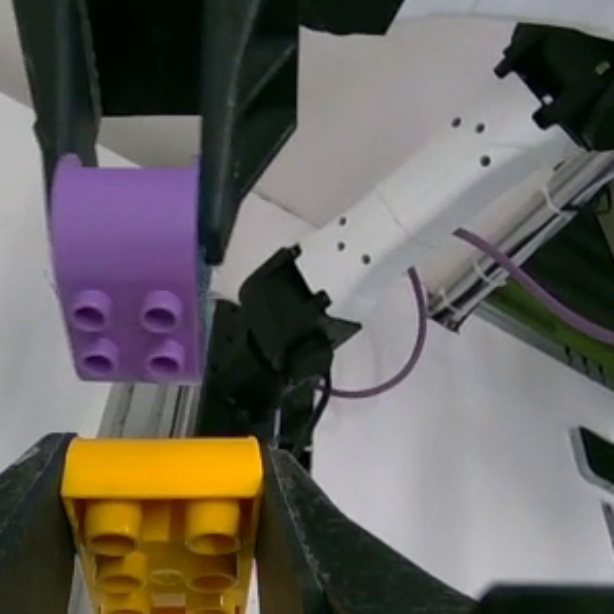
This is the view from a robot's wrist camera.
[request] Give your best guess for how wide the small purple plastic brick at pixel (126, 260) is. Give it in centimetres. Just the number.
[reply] 3.2
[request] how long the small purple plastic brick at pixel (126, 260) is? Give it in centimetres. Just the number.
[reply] 5.0
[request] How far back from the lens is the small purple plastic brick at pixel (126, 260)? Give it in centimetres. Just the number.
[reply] 17.7
